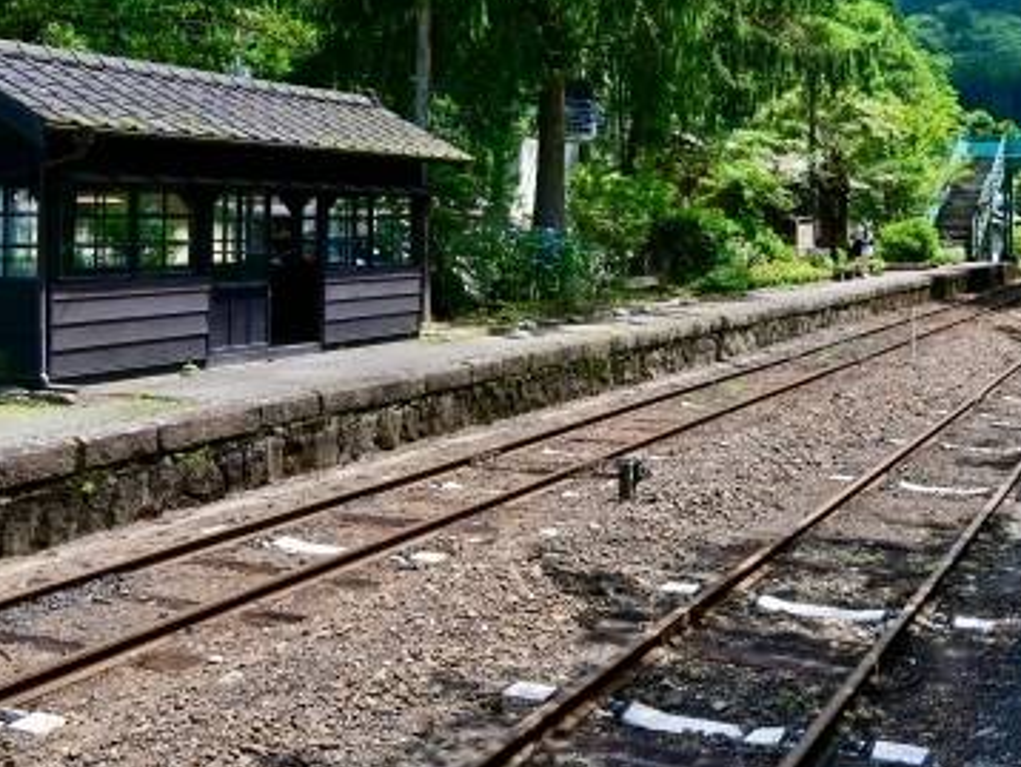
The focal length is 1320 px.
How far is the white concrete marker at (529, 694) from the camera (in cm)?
592.2
